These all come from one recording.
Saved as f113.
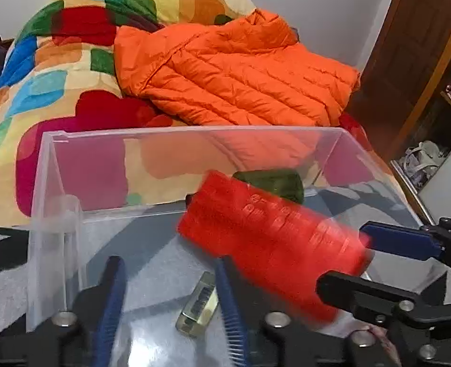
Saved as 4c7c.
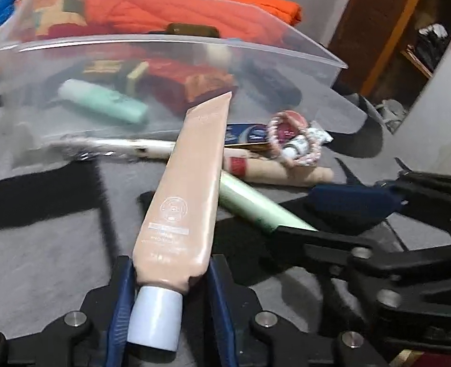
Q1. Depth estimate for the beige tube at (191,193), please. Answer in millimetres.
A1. About 137 mm.

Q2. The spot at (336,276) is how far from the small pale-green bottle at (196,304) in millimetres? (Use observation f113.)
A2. Approximately 80 mm.

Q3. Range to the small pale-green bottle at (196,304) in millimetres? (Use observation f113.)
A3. It's roughly 158 mm from the lens.

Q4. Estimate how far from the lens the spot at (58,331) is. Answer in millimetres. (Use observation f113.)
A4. It's about 62 mm away.

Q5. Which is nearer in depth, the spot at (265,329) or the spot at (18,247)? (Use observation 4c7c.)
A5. the spot at (265,329)

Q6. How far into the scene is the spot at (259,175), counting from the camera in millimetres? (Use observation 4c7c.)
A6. It's 184 mm away.

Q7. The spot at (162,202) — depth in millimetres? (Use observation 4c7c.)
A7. Close to 132 mm.

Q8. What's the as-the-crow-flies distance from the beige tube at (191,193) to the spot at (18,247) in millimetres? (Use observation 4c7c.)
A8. approx 90 mm

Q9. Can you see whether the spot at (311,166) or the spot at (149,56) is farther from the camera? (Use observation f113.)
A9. That's the spot at (149,56).

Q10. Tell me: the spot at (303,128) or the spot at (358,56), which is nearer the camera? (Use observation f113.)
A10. The spot at (303,128), I think.

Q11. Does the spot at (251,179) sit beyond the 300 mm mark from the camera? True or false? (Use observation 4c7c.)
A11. false

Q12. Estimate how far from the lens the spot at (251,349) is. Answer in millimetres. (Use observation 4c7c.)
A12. Close to 71 mm.

